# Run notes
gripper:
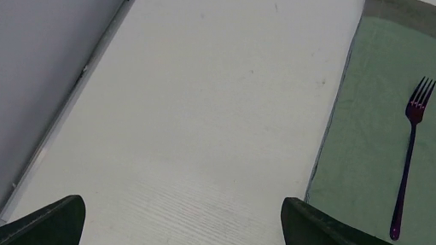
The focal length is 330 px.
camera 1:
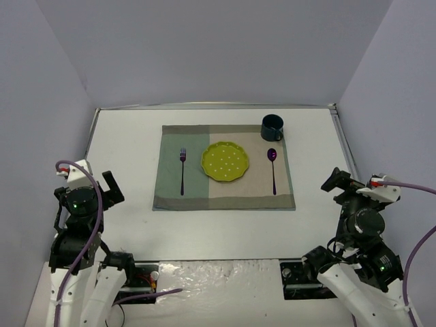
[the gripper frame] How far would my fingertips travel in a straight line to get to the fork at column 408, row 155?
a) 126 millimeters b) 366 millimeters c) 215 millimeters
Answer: b)
